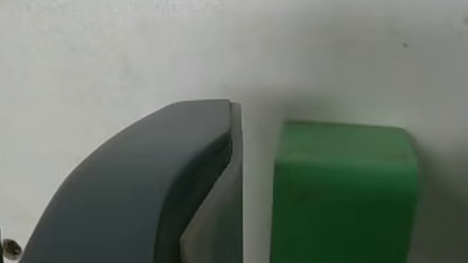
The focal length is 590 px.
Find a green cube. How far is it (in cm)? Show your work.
Position in the image: (347, 179)
Endpoints: (273, 200), (414, 210)
Size in the image = √((414 - 273)² + (210 - 200)²) = 141 px
Physical size ≈ 3.8 cm
Depth = focal length × physical size / size in the image = 590 × 3.8 / 141 = 15.9 cm
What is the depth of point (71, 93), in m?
0.207
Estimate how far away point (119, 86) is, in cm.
20.3
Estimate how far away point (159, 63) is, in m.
0.197
